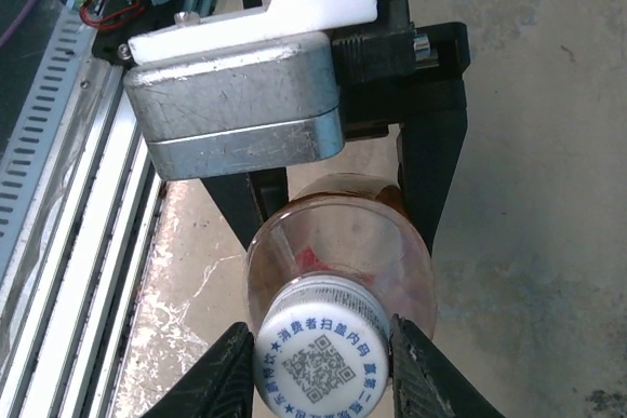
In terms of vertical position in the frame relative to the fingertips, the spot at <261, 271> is further up.
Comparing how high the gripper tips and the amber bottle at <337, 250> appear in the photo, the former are lower.
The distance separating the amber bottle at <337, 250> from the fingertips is 3.6 cm.
